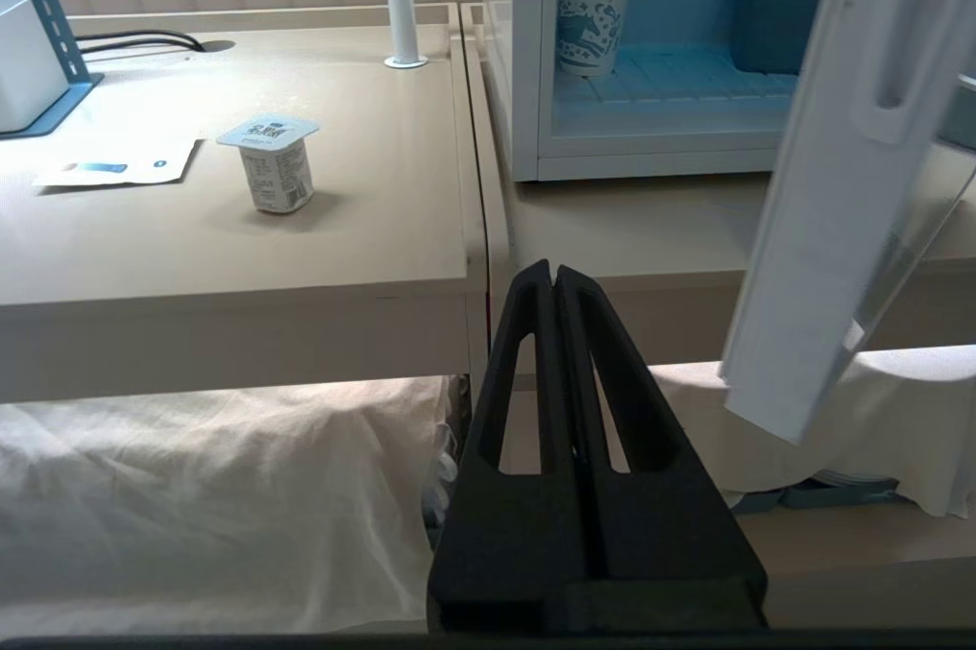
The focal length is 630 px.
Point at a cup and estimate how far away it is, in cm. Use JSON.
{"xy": [270, 161], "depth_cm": 48.8}
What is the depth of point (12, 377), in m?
0.478
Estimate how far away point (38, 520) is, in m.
0.754
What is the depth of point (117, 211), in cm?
53.0
